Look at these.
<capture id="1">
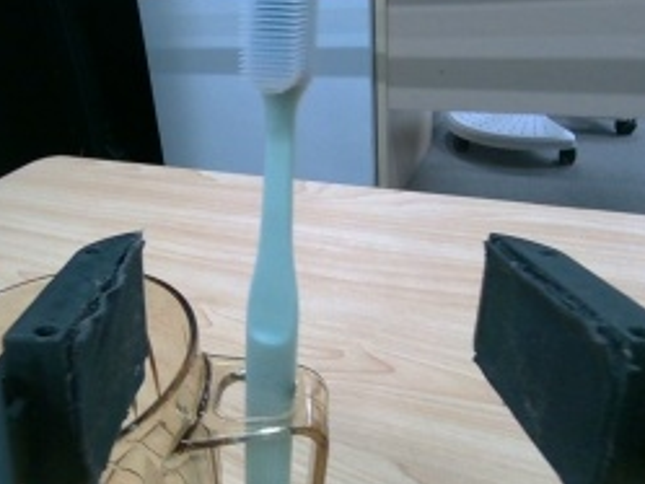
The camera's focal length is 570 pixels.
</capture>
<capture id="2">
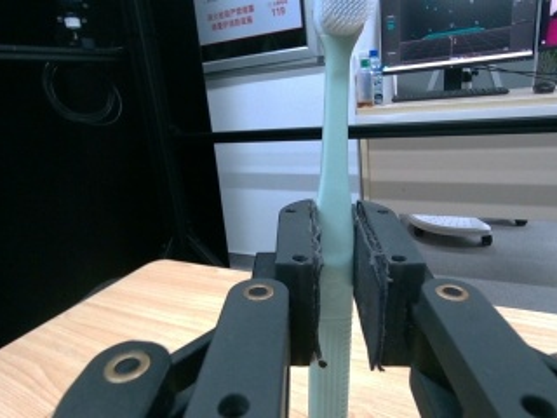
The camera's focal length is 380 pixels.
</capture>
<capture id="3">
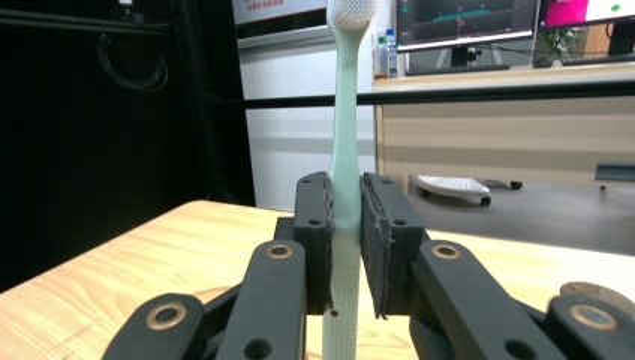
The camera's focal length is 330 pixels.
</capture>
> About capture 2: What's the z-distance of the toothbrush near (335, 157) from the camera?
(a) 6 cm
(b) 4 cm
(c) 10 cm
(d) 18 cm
(c) 10 cm
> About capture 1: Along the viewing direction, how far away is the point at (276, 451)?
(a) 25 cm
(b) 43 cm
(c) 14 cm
(c) 14 cm
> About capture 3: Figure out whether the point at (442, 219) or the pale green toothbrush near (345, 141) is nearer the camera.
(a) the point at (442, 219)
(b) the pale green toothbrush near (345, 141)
(b) the pale green toothbrush near (345, 141)
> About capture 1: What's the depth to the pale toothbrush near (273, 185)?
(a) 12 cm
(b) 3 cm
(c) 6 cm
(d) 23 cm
(a) 12 cm
